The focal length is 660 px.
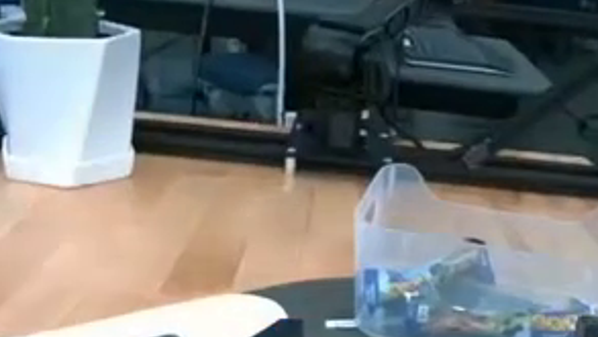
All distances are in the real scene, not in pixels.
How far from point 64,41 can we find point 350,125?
30.3cm

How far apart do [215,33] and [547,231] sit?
26.22 inches

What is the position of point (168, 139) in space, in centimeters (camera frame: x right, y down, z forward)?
(-15.0, -3.1, 79.3)

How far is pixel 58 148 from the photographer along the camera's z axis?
649 millimetres

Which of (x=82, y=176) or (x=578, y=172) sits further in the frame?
(x=578, y=172)

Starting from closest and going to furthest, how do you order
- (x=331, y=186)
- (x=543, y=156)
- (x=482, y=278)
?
(x=482, y=278)
(x=331, y=186)
(x=543, y=156)

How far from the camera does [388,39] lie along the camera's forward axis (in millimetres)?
741

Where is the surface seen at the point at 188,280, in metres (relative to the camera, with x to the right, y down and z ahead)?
(-0.081, 0.084, 0.495)

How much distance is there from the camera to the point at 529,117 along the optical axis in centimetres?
72.4

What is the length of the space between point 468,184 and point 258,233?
292 millimetres

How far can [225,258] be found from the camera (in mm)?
534

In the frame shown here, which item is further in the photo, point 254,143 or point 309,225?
point 254,143

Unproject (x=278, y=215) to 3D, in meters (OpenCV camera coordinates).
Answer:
(-0.018, 0.045, 0.631)

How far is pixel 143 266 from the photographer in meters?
0.514

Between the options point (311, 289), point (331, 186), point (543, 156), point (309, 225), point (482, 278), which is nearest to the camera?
point (482, 278)

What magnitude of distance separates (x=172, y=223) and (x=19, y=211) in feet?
0.431

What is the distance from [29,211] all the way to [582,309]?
46.3 centimetres

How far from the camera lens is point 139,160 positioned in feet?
2.496

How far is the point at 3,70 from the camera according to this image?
0.627 metres

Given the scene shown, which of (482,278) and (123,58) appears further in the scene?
(123,58)

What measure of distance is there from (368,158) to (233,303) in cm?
47.5

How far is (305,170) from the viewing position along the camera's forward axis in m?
0.767

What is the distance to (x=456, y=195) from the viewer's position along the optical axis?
727mm
